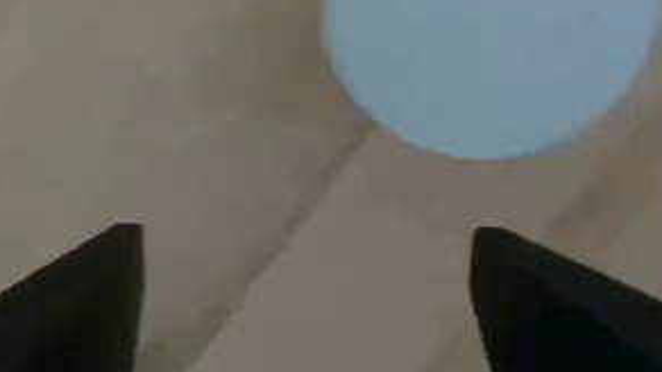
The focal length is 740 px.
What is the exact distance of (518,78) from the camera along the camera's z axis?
0.13 m

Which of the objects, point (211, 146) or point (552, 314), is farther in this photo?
point (211, 146)

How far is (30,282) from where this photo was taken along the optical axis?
0.08 metres

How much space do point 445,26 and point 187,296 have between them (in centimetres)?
12.1

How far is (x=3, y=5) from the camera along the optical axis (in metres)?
0.18

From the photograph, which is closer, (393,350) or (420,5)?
(420,5)

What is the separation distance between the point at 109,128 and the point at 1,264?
5.6 cm

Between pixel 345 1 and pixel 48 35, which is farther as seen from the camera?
pixel 48 35

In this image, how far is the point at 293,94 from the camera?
192 mm

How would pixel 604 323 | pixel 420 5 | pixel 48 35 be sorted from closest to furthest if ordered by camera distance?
pixel 604 323
pixel 420 5
pixel 48 35

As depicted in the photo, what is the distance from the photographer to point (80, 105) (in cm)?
19.4

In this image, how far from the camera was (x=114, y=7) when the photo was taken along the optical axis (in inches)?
7.30

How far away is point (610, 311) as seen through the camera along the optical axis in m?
0.08

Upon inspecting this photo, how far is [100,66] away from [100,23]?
1.2 centimetres

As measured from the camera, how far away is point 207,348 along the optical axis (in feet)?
0.71

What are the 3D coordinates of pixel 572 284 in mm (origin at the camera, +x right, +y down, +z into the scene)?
(27, 11, 88)

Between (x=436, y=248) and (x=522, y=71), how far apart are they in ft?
0.28

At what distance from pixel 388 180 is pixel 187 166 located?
0.180 feet

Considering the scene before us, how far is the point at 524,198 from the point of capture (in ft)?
0.66

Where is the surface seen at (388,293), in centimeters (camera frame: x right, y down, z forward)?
(1.5, 3.0, 21.1)

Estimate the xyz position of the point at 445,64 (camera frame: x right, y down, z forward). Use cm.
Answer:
(1.9, -2.1, 12.9)

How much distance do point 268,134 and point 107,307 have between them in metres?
0.11

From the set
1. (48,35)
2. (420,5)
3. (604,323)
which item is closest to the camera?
(604,323)
